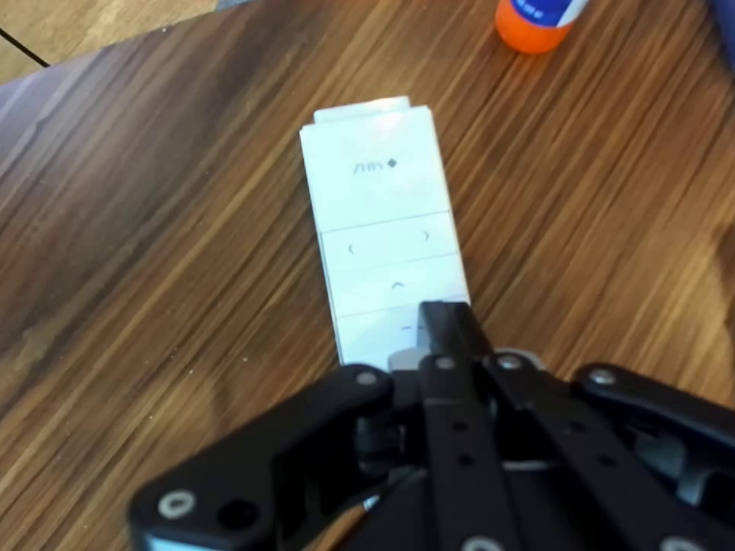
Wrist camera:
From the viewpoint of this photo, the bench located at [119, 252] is 19 cm away.
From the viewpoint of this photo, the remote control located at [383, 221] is 18 cm away.
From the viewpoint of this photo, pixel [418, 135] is 18 cm away.
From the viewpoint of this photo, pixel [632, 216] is 20 cm away.
